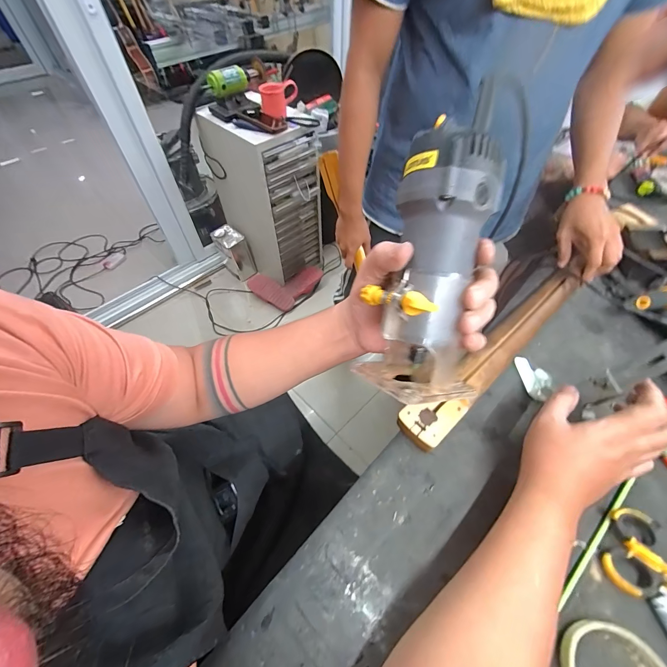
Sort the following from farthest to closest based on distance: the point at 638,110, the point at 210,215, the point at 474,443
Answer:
the point at 210,215 → the point at 638,110 → the point at 474,443

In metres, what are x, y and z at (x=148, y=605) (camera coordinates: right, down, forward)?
(-0.141, 0.206, 0.233)

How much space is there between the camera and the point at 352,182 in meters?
0.677

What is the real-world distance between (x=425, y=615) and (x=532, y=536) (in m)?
0.119

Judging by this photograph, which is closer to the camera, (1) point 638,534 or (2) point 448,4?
(1) point 638,534

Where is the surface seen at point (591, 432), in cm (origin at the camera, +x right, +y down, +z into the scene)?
(26.3, 10.1, 31.4)

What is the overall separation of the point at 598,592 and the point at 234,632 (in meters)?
0.356

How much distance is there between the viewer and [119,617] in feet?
0.700

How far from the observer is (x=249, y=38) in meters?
1.414

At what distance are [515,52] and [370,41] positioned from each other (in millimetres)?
218

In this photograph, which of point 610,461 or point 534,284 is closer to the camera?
point 610,461

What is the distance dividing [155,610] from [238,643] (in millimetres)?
104

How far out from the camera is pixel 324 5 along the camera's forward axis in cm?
160.9

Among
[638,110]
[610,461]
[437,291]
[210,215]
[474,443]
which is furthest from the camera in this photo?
[210,215]

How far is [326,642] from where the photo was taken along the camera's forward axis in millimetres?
283

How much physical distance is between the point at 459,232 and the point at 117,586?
0.348 meters

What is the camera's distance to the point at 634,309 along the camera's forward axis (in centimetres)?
47.4

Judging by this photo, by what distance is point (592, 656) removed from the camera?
0.277 meters

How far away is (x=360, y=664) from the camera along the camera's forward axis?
0.903ft

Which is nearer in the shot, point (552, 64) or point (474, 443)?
point (474, 443)

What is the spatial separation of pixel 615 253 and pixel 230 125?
1.190 m

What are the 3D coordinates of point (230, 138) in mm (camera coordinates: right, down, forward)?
(-385, -727, 1148)

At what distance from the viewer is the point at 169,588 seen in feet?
0.827
